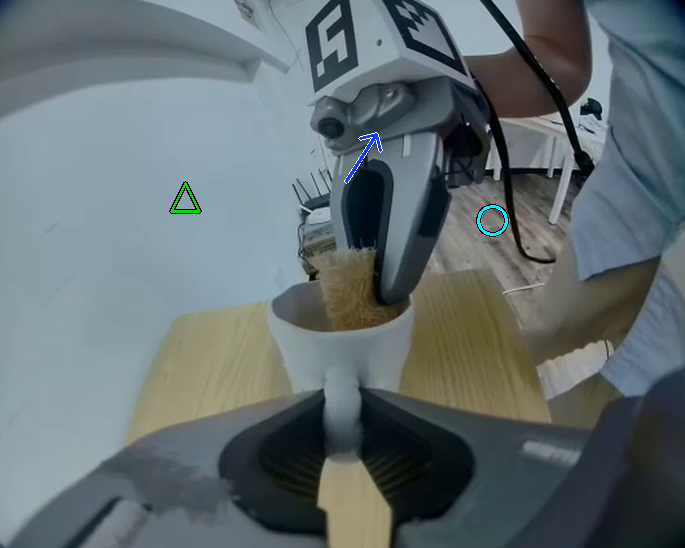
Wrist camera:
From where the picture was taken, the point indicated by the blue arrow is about 113mm away.
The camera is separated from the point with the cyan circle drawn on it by 1699mm.
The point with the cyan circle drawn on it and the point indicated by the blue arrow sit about 2232mm from each other.
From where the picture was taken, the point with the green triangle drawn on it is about 445mm away.
